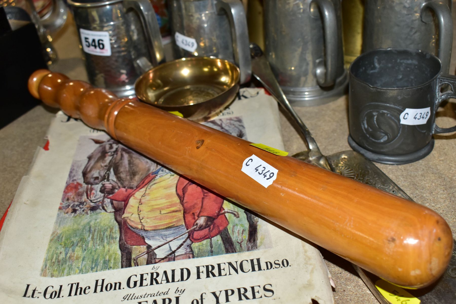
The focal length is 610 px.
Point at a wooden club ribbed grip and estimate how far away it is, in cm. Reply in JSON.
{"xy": [287, 200], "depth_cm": 43.8}
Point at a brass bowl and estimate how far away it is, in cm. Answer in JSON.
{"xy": [190, 86], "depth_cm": 64.8}
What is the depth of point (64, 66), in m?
0.798
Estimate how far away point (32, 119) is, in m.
0.684
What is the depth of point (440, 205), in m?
0.501
